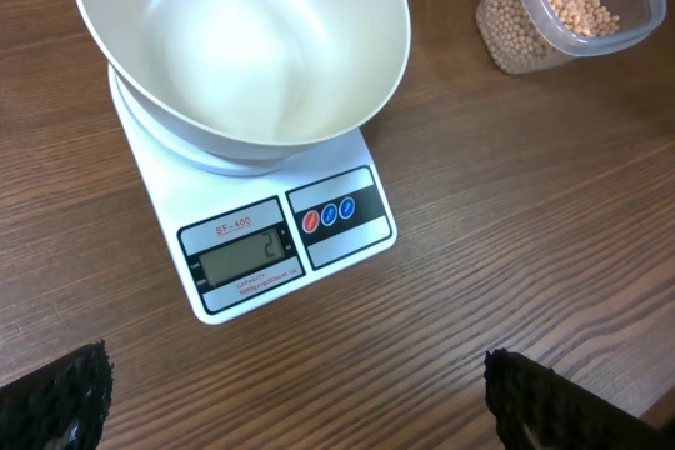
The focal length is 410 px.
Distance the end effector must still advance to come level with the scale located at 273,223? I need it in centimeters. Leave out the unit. 16.5
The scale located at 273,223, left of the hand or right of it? left
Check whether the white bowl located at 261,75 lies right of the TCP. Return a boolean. False
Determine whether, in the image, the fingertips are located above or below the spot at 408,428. Above
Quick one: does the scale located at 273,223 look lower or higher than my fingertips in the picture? Higher
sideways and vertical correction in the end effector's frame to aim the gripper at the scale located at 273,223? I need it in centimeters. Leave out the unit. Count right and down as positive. [-2.2, 4.1]
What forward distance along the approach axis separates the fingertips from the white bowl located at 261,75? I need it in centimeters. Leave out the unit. 20.6
